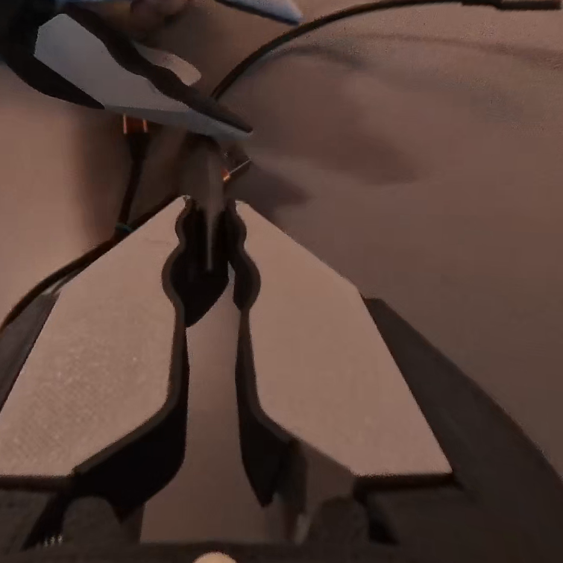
From where the picture was taken, the spot at <371, 173> is about 0.207m away.
From where the picture was taken, the spot at <117, 405> is about 0.071m away.
From where the picture was taken, the spot at <465, 510> is about 0.067m away.
